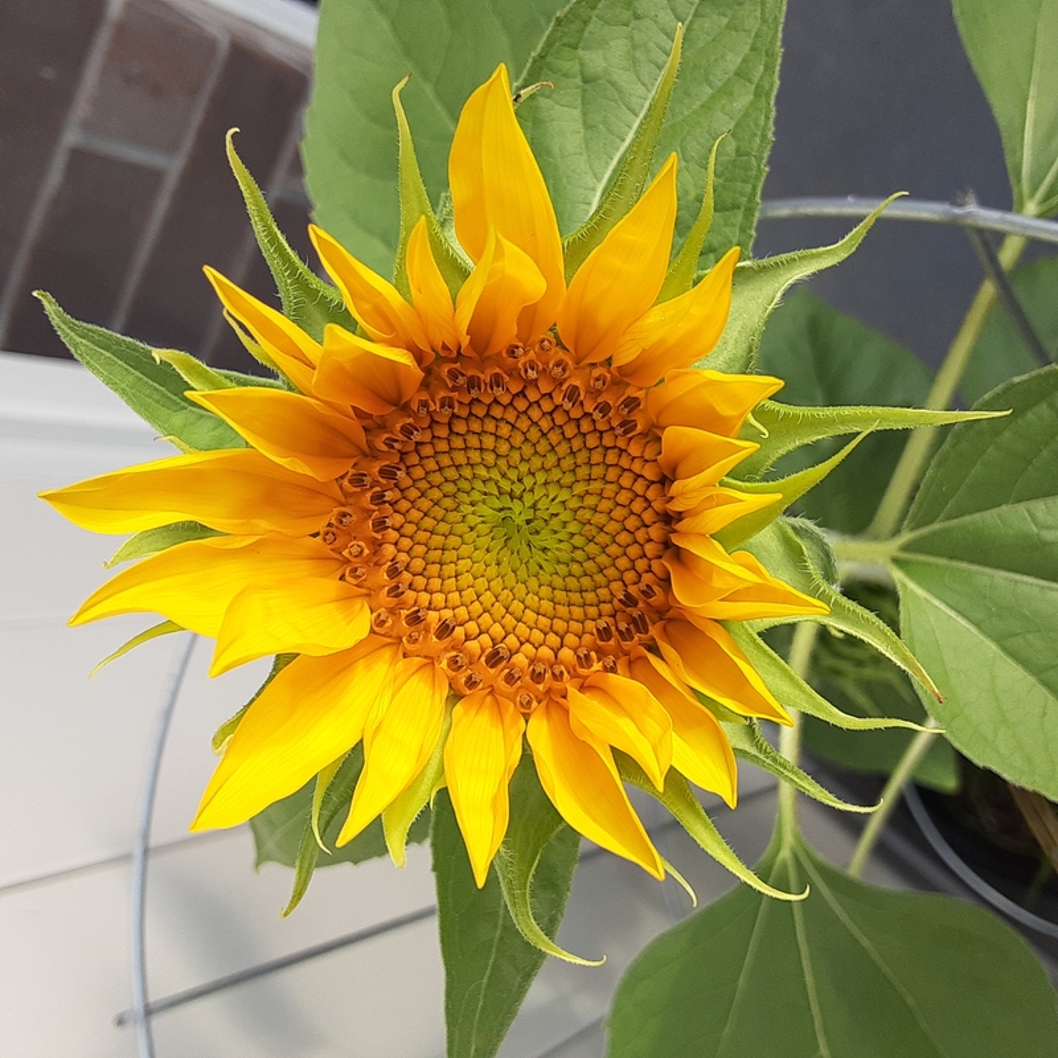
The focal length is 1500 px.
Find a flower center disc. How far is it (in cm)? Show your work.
Location: (511, 523)
Opposite edges: (500, 692), (521, 348)
Size in pixels = sqrt((521 - 500)^2 + (692 - 348)^2) = 345 px
Real size: about 6.8 cm
Depth = focal length * real size / size in pixels = 1500 * 6.8 / 345 = 29.6 cm
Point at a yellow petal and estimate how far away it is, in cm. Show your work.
Location: (200, 496)
Opposite edges: (41, 496), (340, 493)
Size in pixels = sqrt((340 - 41)^2 + (496 - 493)^2) = 299 px
Real size: about 5.3 cm
Depth = focal length * real size / size in pixels = 1500 * 5.3 / 299 = 26.6 cm
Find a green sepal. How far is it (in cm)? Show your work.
Location: (829, 425)
Opposite edges: (745, 438), (1004, 411)
Size in pixels = sqrt((1004 - 745)^2 + (438 - 411)^2) = 260 px
Real size: about 4.5 cm
Depth = focal length * real size / size in pixels = 1500 * 4.5 / 260 = 26.0 cm
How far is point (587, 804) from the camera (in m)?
0.264
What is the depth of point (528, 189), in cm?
25.2
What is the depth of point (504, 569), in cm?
30.1
